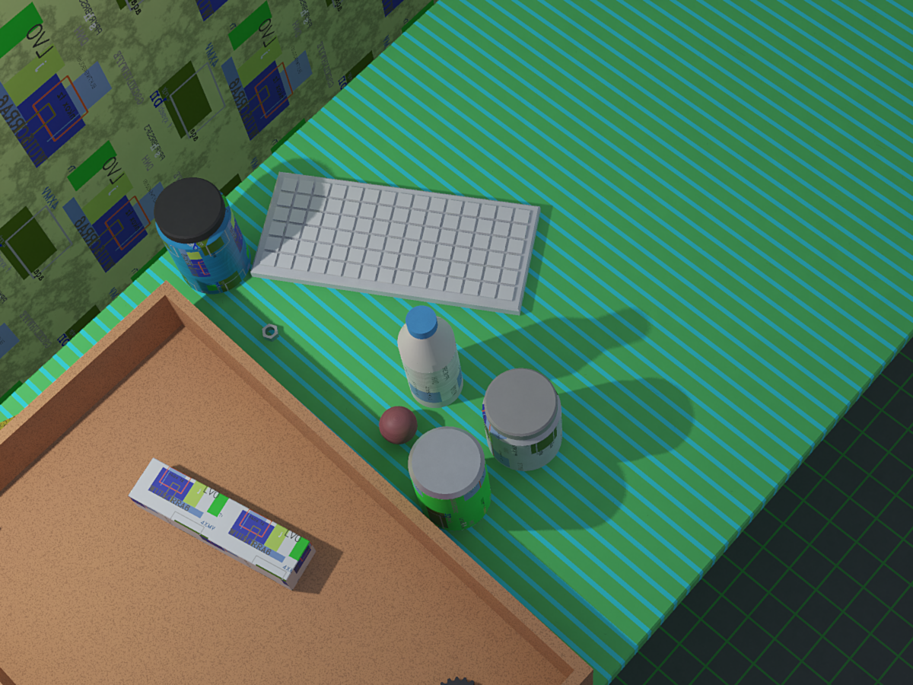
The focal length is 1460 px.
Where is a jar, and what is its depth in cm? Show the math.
Location: (202, 235)
Edges: (169, 252), (235, 219)
Size in the image = sqrt((235 - 169)**2 + (252 - 219)**2) = 74 px
Actual size ~ 7.8 cm
Depth = focal length * actual size / size in the image = 1460 * 7.8 / 74 = 153.9 cm
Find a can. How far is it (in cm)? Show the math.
Location: (450, 478)
Edges: (415, 490), (486, 466)
Size in the image = sqrt((486 - 415)**2 + (490 - 466)**2) = 75 px
Actual size ~ 7.2 cm
Depth = focal length * actual size / size in the image = 1460 * 7.2 / 75 = 140.2 cm
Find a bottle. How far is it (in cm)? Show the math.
Location: (430, 358)
Edges: (403, 364), (456, 349)
Size in the image = sqrt((456 - 403)**2 + (364 - 349)**2) = 55 px
Actual size ~ 5.4 cm
Depth = focal length * actual size / size in the image = 1460 * 5.4 / 55 = 143.3 cm
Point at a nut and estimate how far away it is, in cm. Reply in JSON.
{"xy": [270, 328], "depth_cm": 158.6}
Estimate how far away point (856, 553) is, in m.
2.042
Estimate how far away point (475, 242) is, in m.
1.595
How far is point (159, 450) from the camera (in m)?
1.536
